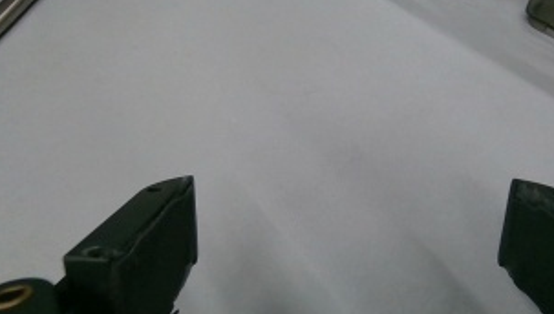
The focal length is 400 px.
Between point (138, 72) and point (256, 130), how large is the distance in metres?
0.071

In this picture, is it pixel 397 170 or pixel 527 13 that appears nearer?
pixel 397 170

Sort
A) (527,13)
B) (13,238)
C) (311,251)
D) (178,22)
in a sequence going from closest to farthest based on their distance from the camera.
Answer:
(311,251), (13,238), (527,13), (178,22)

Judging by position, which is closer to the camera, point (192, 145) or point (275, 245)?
point (275, 245)

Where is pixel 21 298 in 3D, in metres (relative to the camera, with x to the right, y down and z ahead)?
(-0.037, 0.021, 0.060)

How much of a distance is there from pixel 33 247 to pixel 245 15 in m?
0.138

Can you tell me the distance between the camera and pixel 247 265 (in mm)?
123

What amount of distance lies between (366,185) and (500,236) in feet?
0.145

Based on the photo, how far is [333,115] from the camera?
155 mm

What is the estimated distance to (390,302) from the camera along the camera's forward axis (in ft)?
0.357

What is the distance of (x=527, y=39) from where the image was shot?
0.165 m

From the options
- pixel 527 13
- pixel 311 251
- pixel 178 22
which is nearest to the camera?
pixel 311 251

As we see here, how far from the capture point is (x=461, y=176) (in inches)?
5.10

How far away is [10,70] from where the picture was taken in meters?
0.203

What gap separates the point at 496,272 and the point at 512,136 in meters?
0.054

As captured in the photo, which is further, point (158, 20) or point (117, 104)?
point (158, 20)

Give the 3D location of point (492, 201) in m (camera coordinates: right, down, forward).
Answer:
(0.069, 0.014, 0.122)

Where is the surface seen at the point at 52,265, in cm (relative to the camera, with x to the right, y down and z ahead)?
(-7.3, 3.5, 13.3)

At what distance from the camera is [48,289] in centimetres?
6.2

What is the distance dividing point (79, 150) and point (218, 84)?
0.061 metres

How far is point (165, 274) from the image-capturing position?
0.077 metres

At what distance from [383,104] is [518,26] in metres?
0.078

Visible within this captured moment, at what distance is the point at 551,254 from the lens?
6.8 centimetres
